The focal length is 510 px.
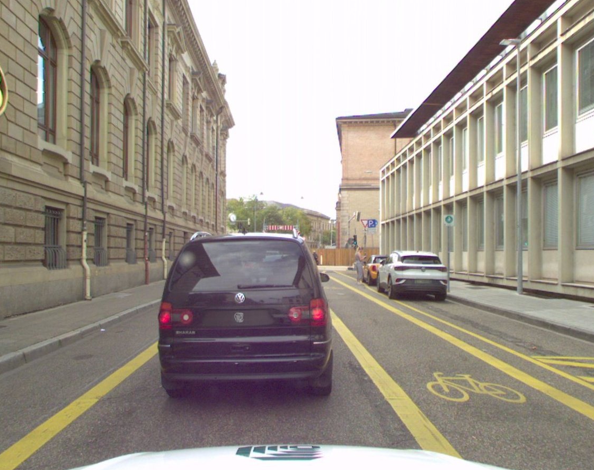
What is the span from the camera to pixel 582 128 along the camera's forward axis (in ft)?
51.0

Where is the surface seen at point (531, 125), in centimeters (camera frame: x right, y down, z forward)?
(789, -363, 1795)

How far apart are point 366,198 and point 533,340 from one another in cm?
5601

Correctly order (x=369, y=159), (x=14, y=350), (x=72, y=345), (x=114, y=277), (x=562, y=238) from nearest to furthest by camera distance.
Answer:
1. (x=14, y=350)
2. (x=72, y=345)
3. (x=562, y=238)
4. (x=114, y=277)
5. (x=369, y=159)

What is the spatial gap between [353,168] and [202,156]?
3011cm

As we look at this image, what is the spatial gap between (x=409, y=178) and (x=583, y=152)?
67.9 feet

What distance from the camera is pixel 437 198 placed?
97.0ft

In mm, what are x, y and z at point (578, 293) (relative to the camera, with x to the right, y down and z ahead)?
(7921, 1641, 14945)

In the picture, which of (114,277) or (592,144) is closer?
(592,144)

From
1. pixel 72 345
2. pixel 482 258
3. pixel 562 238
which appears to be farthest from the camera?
pixel 482 258

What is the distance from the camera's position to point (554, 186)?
56.5 ft

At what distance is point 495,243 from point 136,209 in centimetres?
1474

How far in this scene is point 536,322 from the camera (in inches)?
461

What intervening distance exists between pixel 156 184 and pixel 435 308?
15.5m

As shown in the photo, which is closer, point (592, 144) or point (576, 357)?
point (576, 357)

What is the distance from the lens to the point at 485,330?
10.5 metres

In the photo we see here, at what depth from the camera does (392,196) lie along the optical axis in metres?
41.3

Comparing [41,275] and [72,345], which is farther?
[41,275]

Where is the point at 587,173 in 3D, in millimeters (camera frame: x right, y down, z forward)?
(8290, -1720, 15239)

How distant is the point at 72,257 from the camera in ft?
46.4

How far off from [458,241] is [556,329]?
15022 mm

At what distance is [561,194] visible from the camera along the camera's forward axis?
15950mm

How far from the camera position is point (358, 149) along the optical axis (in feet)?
214
